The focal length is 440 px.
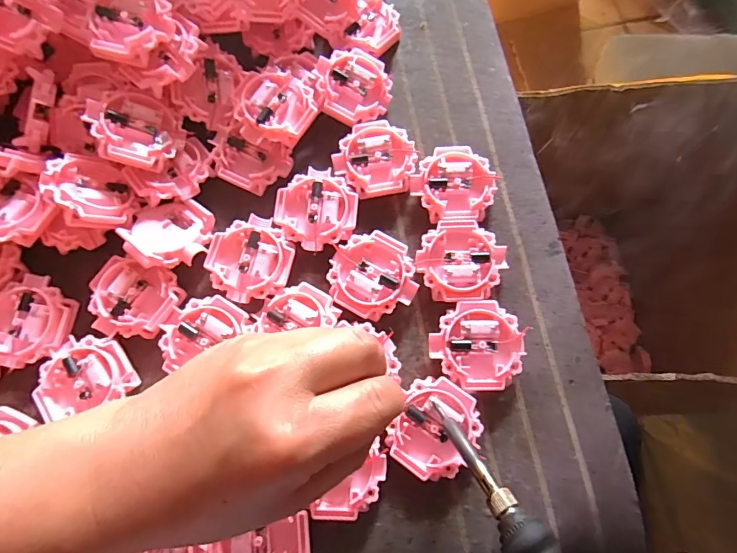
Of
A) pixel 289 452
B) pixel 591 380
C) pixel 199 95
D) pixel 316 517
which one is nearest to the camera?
pixel 289 452

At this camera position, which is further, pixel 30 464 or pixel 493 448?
pixel 493 448

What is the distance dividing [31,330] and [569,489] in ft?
1.077

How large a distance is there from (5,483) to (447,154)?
27.6cm

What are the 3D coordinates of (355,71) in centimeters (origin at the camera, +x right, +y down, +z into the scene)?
(-0.9, -14.3, 30.5)

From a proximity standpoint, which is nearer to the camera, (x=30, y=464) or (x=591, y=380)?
(x=30, y=464)

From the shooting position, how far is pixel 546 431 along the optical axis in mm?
254

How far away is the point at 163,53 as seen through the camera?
276 millimetres

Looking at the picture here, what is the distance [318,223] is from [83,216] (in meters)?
0.137

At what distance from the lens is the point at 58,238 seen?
283 mm

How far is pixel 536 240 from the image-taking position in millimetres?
287

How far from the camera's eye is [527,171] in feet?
0.992

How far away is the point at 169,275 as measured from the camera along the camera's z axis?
0.271 meters

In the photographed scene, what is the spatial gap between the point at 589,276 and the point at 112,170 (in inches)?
31.71

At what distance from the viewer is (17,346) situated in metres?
0.262

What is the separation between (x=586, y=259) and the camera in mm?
882

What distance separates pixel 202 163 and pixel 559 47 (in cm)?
117.6

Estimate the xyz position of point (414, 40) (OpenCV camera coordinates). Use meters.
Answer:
(0.036, -0.182, 0.335)

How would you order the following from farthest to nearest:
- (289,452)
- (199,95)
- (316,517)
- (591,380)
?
1. (199,95)
2. (591,380)
3. (316,517)
4. (289,452)

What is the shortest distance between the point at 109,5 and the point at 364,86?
163mm

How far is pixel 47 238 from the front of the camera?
282 millimetres

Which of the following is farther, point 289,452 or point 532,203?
point 532,203

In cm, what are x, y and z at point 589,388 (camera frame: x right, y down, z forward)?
(13.3, 6.7, 26.1)
